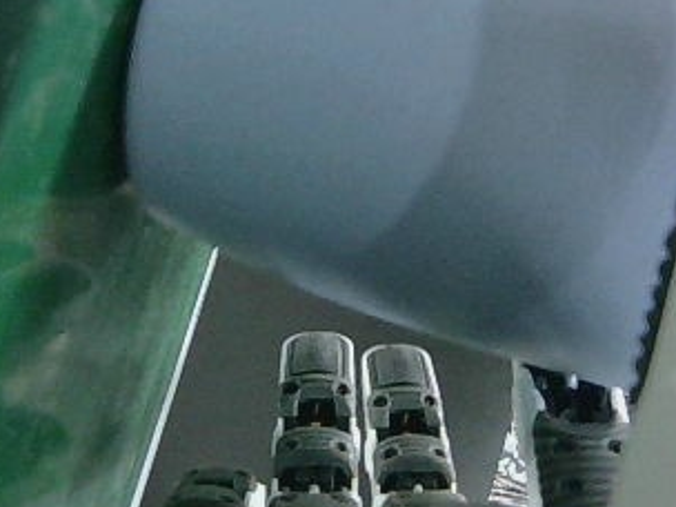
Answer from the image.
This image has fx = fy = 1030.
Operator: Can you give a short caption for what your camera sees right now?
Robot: Robot fingers below a large blue-grey object
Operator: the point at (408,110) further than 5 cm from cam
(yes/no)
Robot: Yes
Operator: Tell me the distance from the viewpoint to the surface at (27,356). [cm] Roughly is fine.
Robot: 13 cm
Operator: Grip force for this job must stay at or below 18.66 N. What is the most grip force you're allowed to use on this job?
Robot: I can use at most 18.66 N of grip force.
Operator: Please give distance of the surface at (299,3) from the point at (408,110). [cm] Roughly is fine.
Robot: 2 cm
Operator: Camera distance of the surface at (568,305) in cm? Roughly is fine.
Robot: 13 cm
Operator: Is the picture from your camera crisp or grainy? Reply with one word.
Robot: Grainy
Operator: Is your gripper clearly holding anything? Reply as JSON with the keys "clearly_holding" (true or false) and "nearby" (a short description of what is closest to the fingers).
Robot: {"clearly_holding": false, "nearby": "large smooth blue-grey object with a rounded edge"}
